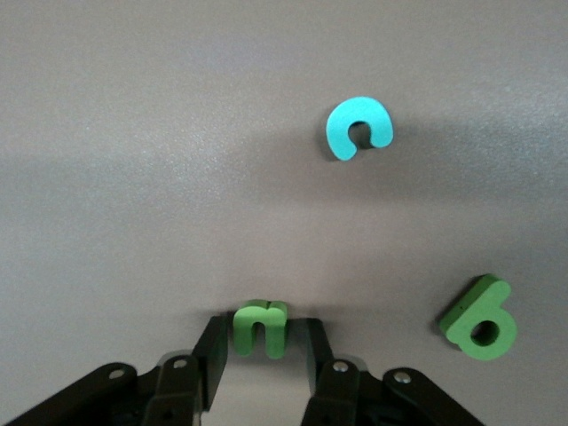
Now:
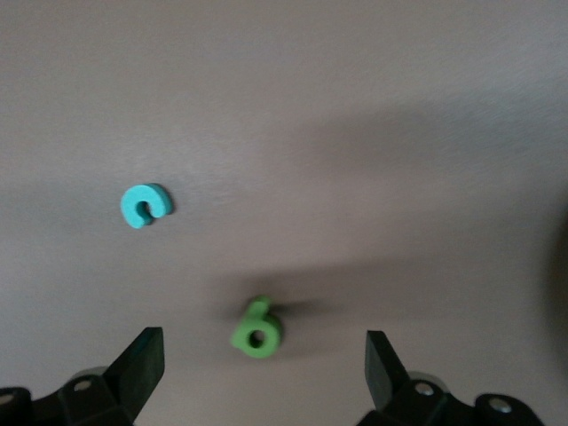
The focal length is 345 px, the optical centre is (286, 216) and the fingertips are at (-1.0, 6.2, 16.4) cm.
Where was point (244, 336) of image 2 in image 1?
[468, 329]
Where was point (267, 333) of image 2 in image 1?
[502, 325]
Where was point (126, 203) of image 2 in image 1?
[336, 122]
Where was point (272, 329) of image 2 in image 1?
[510, 320]
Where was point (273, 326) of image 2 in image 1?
[511, 316]
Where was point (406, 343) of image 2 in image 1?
out of view
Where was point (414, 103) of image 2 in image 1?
out of view
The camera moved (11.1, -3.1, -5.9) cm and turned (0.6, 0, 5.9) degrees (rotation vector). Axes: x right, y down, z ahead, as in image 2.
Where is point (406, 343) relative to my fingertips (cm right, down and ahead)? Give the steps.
Match in image 1: out of view, so can't triangulate
Depth ~ 19.5 cm
Right of the camera = (x - centre x) * depth / focal length = (406 - 286) * 19.5 / 345 = 6.8 cm
Down from the camera = (y - centre y) * depth / focal length = (343 - 216) * 19.5 / 345 = 7.2 cm
From the fingertips = (right, down, depth) - fingertips = (6.8, 7.2, 19.5) - (-1.0, 6.2, 16.4) = (7.8, 1.0, 3.1) cm
Between the fingers? no
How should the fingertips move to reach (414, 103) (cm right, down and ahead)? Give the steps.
Match in image 1: out of view, so can't triangulate
Depth ~ 17.3 cm
Right of the camera = (x - centre x) * depth / focal length = (414 - 286) * 17.3 / 345 = 6.4 cm
Down from the camera = (y - centre y) * depth / focal length = (103 - 216) * 17.3 / 345 = -5.7 cm
From the fingertips = (right, down, depth) - fingertips = (6.4, -5.7, 17.3) - (-1.0, 6.2, 16.4) = (7.4, -11.9, 0.9) cm
Between the fingers? no
